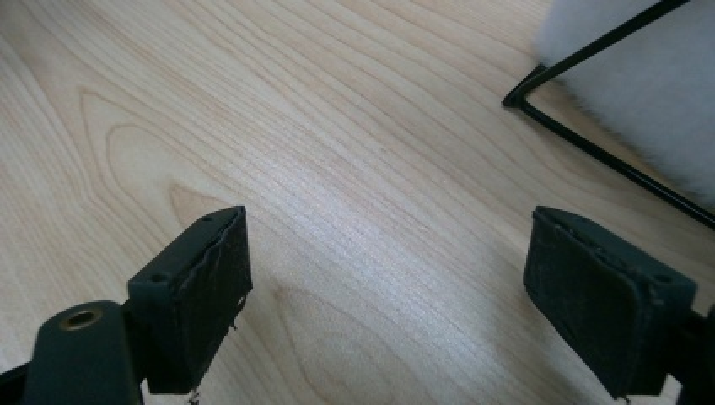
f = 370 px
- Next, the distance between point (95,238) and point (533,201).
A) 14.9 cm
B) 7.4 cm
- A
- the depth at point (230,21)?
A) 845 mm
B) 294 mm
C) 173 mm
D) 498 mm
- C
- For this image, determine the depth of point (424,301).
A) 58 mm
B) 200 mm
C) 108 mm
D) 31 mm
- C
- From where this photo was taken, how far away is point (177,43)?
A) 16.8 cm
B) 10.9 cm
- A
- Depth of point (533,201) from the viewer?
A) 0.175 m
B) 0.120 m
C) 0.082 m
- B
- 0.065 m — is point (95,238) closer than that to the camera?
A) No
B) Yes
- A
